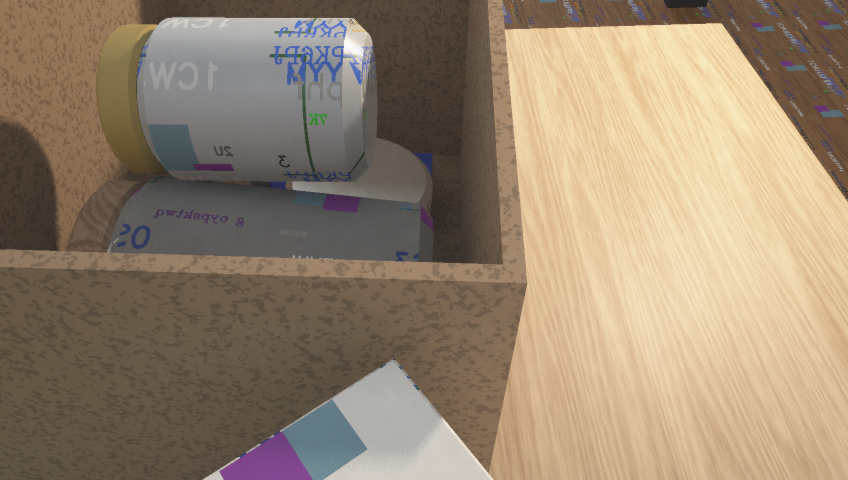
- distant one of the point at (563, 307), the jar at (241, 99): The point at (563, 307).
- distant one of the point at (363, 471), the point at (620, 336): The point at (620, 336).
- distant one of the point at (31, 397), the point at (431, 49): The point at (431, 49).
- true distance the jar at (241, 99) to the point at (563, 307): 258 mm.
- the point at (363, 471) to the point at (31, 397) straight line: 127 mm.
- the point at (399, 43) depth estimate: 430 mm.
- depth of the point at (769, 302): 412 mm.
